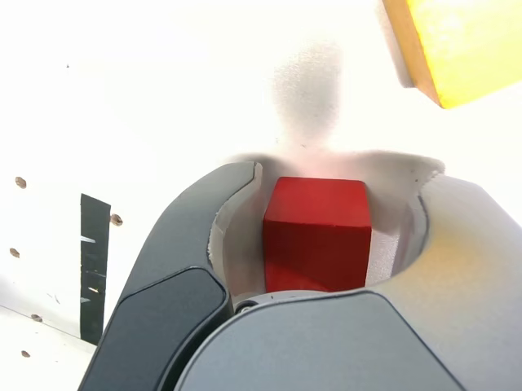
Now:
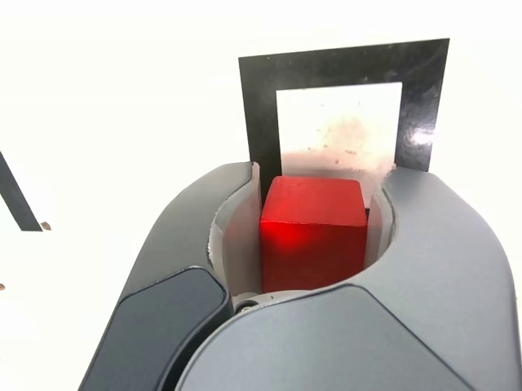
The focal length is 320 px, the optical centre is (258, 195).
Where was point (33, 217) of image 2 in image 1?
[99, 338]
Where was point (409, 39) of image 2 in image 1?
out of view
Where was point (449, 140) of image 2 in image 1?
out of view
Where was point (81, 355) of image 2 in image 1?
out of view
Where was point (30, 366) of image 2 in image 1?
out of view
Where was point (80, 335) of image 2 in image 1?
out of view
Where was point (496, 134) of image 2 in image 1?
out of view
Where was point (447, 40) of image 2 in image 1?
out of view
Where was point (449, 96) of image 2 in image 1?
out of view
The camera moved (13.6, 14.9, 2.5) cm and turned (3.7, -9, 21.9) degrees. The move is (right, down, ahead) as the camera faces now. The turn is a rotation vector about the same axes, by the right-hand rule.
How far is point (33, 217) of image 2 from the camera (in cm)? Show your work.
In image 1: (99, 338)
Lens distortion: small
Corrected for the turn = (99, 338) rotated by (-3.7, 9, -21.9) degrees = (218, 395)
Disparity in x = 218 - 33 = 185 px
Pixels from centre = 218 - 258 = -40 px
Depth = (focal length * move right - pixels from centre * move ahead) / disparity = (320 * 13.6 - (-40) * 2.5) / 185 = (4352 - (-100)) / 185 = 4452 / 185 = 24.1 cm
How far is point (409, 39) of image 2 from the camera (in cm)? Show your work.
In image 1: out of view, so can't triangulate
Depth: about 14.2 cm
